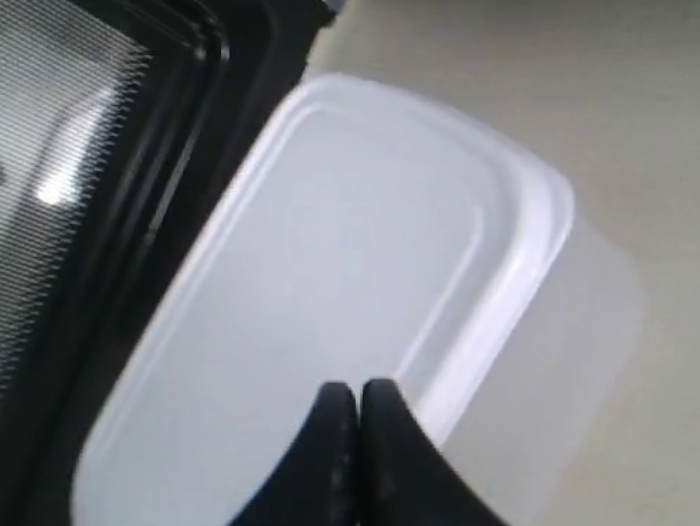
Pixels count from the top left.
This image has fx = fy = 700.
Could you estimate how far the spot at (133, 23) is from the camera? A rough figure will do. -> The camera is 30 centimeters from the spot at (133, 23).
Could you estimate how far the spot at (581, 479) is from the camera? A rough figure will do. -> The camera is 18 centimeters from the spot at (581, 479).
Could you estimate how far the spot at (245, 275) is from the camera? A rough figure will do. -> The camera is 25 centimeters from the spot at (245, 275).
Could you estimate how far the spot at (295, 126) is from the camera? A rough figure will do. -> The camera is 26 centimeters from the spot at (295, 126).
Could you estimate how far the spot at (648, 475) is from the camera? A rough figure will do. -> The camera is 17 centimeters from the spot at (648, 475).
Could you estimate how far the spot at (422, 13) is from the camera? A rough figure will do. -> The camera is 31 centimeters from the spot at (422, 13).
